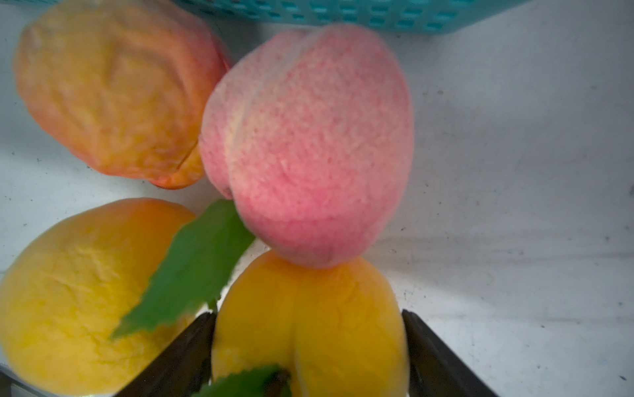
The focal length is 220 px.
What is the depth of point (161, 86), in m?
0.076
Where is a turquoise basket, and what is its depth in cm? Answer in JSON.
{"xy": [434, 17], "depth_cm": 8.1}
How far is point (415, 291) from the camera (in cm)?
12.3
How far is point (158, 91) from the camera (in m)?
0.076
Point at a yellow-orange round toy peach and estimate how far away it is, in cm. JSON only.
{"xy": [313, 321], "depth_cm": 7.1}
